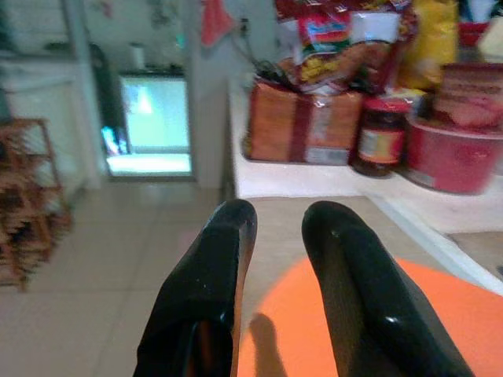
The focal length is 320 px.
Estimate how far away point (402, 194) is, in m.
0.428
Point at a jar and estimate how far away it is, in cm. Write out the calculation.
Position in the image: (383, 118)
Edge pixels: (373, 176), (389, 98)
Span in the image = sqrt((389 - 373)**2 + (176 - 98)**2) = 80 px
Actual span ~ 11.5 cm
Depth = focal length * actual span / span in the image = 320 * 11.5 / 80 = 46.0 cm
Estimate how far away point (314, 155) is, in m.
0.510
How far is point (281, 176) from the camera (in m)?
0.472
